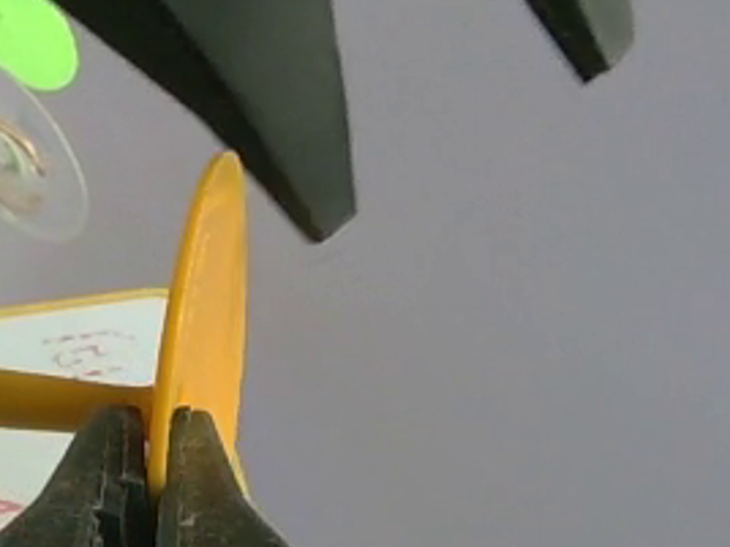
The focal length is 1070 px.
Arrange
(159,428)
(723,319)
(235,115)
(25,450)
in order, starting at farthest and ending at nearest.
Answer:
1. (723,319)
2. (25,450)
3. (235,115)
4. (159,428)

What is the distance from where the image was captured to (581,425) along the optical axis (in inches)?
26.40

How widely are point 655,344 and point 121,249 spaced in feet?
1.176

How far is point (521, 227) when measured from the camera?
67.3 cm

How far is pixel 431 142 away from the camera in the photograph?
68.6 centimetres

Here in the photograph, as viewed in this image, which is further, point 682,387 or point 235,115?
point 682,387

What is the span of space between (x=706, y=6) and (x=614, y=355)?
206 millimetres

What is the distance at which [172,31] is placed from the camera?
0.169 meters

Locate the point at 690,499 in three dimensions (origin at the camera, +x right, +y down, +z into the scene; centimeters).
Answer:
(18.8, 13.3, 65.8)

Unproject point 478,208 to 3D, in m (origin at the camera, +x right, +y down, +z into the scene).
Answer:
(0.067, -0.040, 0.680)

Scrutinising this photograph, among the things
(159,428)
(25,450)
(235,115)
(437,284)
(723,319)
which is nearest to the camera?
(159,428)

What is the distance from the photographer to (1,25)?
36.2 cm

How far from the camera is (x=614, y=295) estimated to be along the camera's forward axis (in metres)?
0.661

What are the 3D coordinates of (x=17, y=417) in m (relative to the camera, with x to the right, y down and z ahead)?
(-0.049, 0.020, 0.145)

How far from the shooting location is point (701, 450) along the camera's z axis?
0.655 m

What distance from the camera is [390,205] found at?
69.4cm

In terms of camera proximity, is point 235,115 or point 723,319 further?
point 723,319

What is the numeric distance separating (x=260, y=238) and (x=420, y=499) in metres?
0.201

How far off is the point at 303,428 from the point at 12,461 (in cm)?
20.4

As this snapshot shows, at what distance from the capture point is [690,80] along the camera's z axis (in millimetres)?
644

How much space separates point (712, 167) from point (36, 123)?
425 millimetres

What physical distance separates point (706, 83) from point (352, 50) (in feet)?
0.692

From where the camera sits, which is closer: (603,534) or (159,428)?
(159,428)
